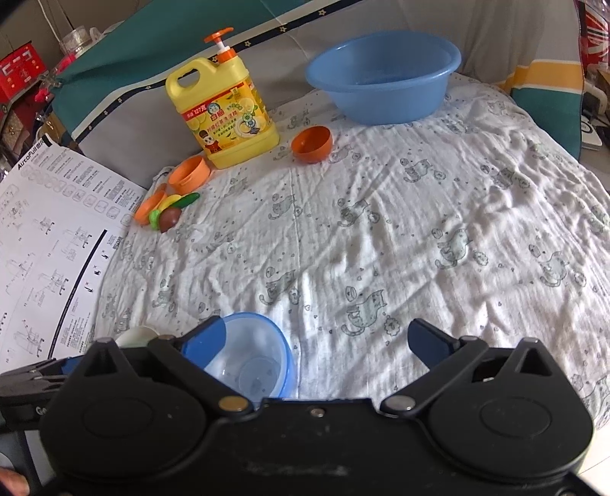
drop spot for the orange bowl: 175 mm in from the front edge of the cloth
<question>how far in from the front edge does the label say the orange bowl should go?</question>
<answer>the label says 175 mm in from the front edge.</answer>
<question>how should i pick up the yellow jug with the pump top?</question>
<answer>by its side handle, not the pump</answer>
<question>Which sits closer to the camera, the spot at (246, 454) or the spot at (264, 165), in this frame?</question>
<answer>spot at (246, 454)</answer>
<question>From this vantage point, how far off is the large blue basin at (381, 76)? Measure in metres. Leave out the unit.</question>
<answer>0.514</answer>
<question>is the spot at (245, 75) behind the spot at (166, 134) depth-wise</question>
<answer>no</answer>
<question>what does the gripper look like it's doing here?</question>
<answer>it seems to be picking up or placing a clear blue cup-like container on the cloth.</answer>
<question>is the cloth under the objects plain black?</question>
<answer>no, it's white with a light printed pattern.</answer>
